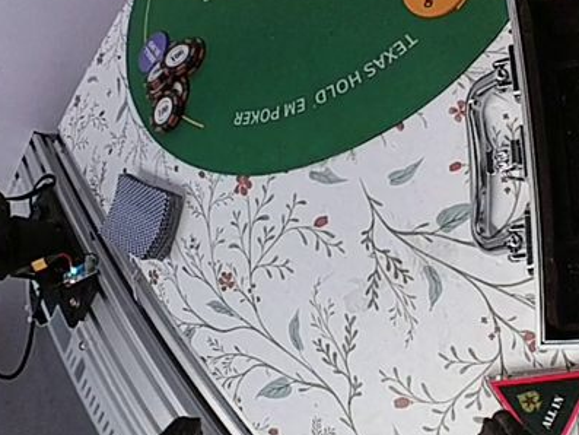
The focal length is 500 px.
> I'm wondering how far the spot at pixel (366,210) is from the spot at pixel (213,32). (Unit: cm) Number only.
24
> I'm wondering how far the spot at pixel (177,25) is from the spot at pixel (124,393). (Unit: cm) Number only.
37
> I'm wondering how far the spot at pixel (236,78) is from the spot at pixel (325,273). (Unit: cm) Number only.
19
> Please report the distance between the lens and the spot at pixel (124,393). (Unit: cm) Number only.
44
